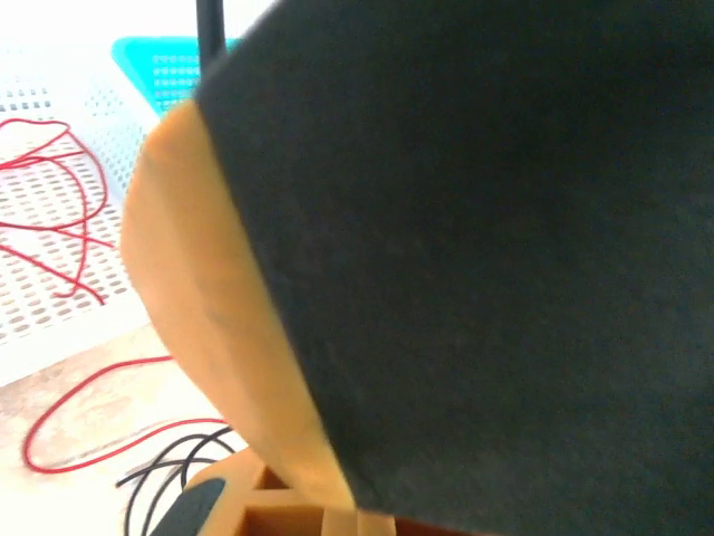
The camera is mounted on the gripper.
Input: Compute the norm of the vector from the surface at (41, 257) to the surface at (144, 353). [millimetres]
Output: 132 mm
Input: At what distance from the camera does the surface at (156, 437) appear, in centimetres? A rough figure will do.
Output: 35 cm
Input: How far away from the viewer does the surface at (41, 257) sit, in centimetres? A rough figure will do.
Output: 40 cm
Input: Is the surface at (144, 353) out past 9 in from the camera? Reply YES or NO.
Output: YES
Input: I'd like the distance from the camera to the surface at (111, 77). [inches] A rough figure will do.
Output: 17 in
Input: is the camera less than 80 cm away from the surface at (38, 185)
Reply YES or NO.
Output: YES
